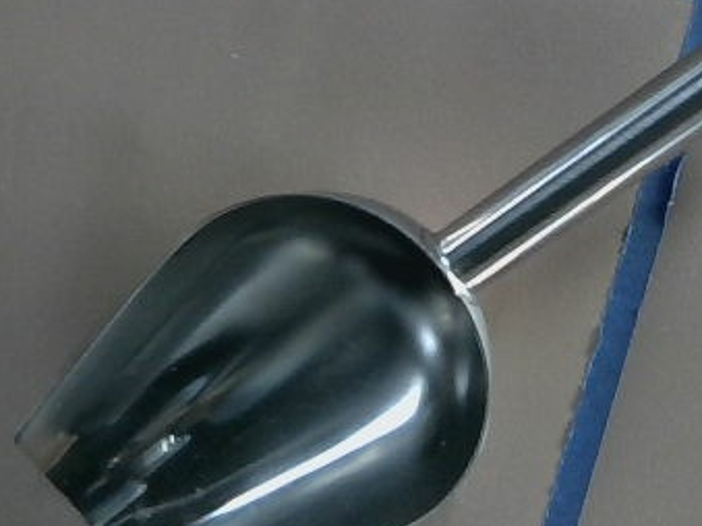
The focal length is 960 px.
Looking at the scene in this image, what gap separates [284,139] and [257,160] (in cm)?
1.1

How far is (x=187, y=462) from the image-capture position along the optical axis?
28.6cm

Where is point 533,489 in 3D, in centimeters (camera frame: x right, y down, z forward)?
(5.5, 6.8, 29.3)

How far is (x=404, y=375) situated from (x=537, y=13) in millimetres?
113

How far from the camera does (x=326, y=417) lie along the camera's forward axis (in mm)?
274

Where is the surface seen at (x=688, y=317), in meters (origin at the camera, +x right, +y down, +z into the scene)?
(0.100, 0.016, 0.281)

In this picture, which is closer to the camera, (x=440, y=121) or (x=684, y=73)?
(x=684, y=73)

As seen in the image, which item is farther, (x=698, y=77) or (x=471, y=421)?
(x=471, y=421)

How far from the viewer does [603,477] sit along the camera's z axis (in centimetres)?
28.9

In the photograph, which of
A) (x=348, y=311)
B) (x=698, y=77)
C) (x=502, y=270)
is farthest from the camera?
(x=348, y=311)

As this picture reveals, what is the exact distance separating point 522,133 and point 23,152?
0.508 feet

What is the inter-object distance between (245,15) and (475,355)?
0.409 ft

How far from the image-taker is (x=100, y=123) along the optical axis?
11.75 inches

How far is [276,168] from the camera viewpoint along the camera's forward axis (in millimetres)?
293

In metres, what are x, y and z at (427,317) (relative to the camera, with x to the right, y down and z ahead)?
(0.021, 0.015, 0.259)

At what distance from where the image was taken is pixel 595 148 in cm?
23.1

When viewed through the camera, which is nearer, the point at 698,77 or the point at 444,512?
the point at 698,77

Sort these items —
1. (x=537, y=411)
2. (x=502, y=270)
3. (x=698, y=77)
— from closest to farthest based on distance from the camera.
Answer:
(x=698, y=77)
(x=502, y=270)
(x=537, y=411)

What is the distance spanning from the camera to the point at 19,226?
0.305 metres

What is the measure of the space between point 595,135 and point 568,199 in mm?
17

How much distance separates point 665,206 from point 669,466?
7.8 centimetres

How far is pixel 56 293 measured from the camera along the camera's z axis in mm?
307

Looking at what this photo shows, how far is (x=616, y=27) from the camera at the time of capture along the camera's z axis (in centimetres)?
27.4
